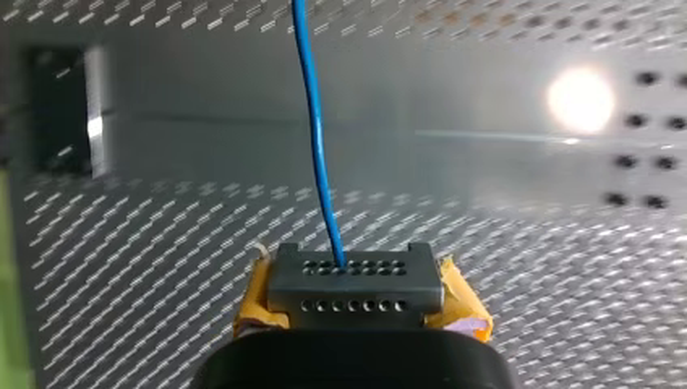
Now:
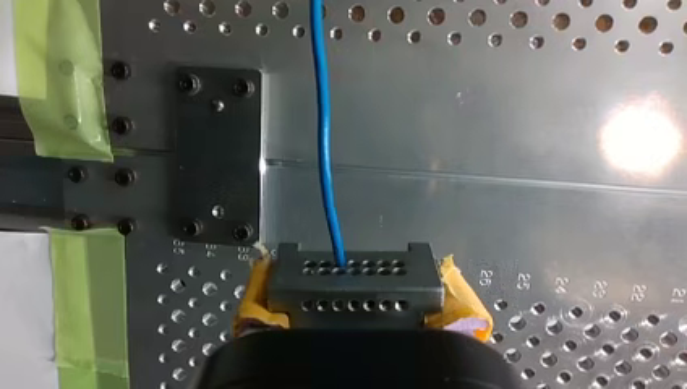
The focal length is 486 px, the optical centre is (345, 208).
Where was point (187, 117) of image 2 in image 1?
[37, 84]
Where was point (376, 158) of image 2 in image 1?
[173, 111]
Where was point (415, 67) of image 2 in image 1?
[191, 47]
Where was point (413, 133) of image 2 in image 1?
[196, 93]
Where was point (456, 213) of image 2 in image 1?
[231, 149]
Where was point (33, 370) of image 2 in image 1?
out of view
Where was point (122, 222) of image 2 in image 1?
[0, 161]
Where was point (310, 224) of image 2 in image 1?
[133, 159]
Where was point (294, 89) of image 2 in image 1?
[110, 63]
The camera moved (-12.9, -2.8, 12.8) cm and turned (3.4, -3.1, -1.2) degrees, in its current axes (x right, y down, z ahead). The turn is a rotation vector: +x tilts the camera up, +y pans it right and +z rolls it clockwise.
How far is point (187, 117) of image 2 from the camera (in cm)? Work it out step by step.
Match in image 1: (37, 84)
Lens distortion: small
Corrected for the turn = (37, 84) rotated by (-3.4, 3.1, 1.2) degrees = (79, 112)
Shift in x = 79 - 187 = -108 px
Pixels from centre = 79 - 345 = -266 px
Depth = (focal length * move right - pixels from centre * move ahead) / shift = (486 * (-12.9) - (-266) * 12.8) / (-108) = (-6269.4 - (-3404.8)) / (-108) = -2864.6 / (-108) = 26.5 cm
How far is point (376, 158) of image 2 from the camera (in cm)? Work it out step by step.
Match in image 1: (173, 111)
Lens distortion: small
Corrected for the turn = (173, 111) rotated by (-3.4, 3.1, 1.2) degrees = (205, 139)
Shift in x = 205 - 376 = -171 px
Pixels from centre = 205 - 345 = -140 px
Depth = (focal length * move right - pixels from centre * move ahead) / shift = (486 * (-12.9) - (-140) * 12.8) / (-171) = (-6269.4 - (-1792)) / (-171) = -4477.4 / (-171) = 26.2 cm
